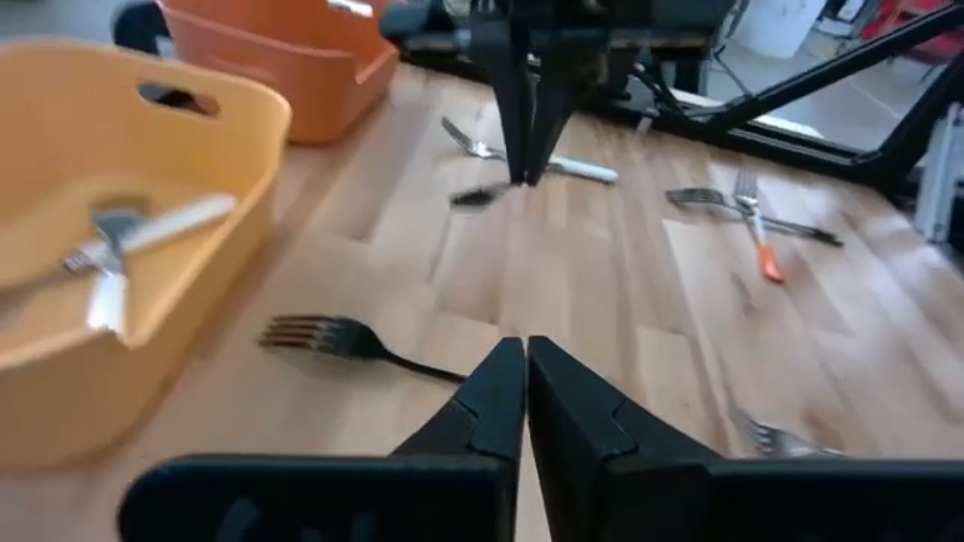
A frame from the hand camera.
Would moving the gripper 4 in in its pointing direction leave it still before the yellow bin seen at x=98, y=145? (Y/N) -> Y
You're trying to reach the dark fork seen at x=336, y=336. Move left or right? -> left
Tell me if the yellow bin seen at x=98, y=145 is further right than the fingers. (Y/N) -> N
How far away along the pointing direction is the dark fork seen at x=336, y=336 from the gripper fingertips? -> 134 mm
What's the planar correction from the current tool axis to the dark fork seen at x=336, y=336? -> left: 89 mm / down: 63 mm
